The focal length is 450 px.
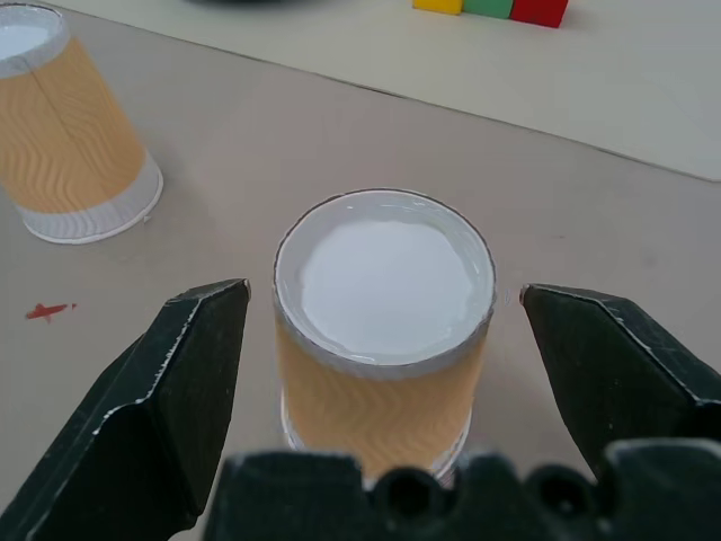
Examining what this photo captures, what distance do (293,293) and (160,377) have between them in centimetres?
4.0

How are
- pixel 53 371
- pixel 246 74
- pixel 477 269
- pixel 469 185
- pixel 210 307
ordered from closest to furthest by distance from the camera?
pixel 210 307
pixel 477 269
pixel 53 371
pixel 469 185
pixel 246 74

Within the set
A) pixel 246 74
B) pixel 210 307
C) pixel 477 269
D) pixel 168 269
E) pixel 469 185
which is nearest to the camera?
pixel 210 307

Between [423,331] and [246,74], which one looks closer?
[423,331]

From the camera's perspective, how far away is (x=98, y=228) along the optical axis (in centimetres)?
22.0

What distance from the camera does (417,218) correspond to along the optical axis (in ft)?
0.362

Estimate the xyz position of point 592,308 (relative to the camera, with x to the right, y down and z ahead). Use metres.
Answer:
(0.041, 0.007, 0.077)

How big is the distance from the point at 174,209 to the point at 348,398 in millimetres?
179

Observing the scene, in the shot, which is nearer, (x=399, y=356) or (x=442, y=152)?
(x=399, y=356)

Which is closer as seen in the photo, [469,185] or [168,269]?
[168,269]

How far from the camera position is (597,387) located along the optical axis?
76 mm

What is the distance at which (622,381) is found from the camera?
69 mm

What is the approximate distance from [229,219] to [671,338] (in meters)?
0.204

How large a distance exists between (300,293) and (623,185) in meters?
0.229

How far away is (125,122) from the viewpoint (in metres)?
0.217

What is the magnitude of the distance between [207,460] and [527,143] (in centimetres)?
26.1

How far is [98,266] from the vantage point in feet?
0.700

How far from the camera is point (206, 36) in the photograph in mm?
354

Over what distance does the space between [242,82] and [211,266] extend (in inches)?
6.46

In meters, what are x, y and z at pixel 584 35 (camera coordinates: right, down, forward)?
(0.186, -0.190, 0.360)

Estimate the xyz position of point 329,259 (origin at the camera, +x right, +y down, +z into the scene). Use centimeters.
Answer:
(-0.6, -0.2, 10.3)

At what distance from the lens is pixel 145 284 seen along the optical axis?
20.7 centimetres

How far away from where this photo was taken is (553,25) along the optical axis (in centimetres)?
35.9
